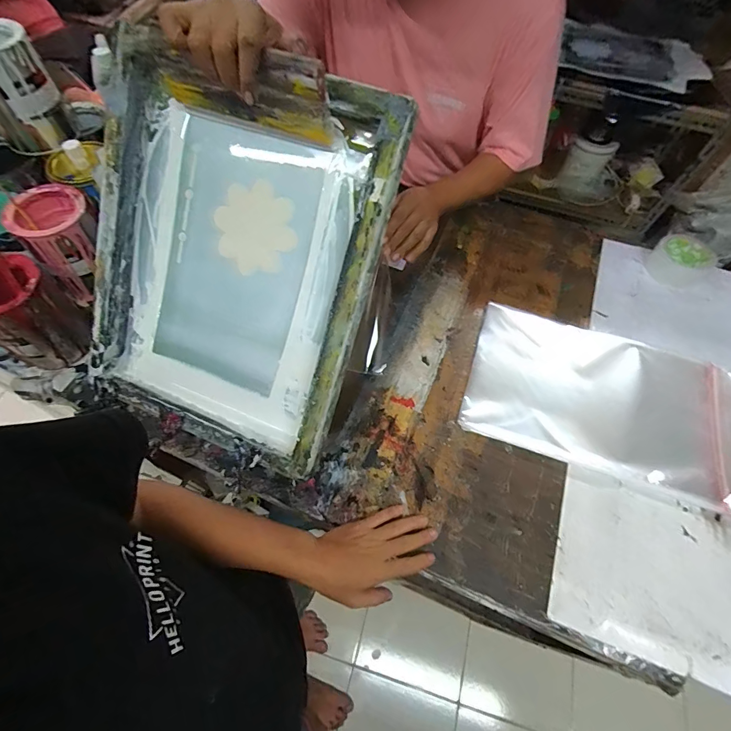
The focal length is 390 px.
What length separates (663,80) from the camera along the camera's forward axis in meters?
1.238

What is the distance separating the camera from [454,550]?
20.59 inches

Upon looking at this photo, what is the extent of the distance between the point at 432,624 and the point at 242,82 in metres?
1.321

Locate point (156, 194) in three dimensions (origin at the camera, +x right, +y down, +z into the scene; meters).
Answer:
(-0.285, -0.233, 0.534)

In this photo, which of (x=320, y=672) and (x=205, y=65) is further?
(x=320, y=672)

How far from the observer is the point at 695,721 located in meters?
1.012

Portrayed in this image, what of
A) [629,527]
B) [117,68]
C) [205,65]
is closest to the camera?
[205,65]

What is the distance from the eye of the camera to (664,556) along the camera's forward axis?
0.517 m

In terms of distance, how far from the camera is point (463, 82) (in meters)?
0.688

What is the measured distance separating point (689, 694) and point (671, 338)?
1007 millimetres

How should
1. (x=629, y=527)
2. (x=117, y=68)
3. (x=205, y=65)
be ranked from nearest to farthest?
(x=205, y=65), (x=117, y=68), (x=629, y=527)

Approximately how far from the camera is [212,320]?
1.804 ft

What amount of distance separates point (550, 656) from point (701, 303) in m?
1.093

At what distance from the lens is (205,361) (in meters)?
0.562

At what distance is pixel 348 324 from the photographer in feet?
1.476

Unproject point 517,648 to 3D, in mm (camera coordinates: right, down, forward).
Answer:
(473, 879, 1222)

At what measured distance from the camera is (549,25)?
1.998ft

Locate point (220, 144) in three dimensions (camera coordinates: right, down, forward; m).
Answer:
(-0.183, -0.279, 0.495)

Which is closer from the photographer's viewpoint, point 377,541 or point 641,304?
point 377,541

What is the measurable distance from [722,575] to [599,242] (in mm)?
609

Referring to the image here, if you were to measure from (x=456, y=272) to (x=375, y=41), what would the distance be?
1.341 ft

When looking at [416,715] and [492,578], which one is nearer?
[492,578]

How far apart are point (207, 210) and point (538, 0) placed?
1.903 ft
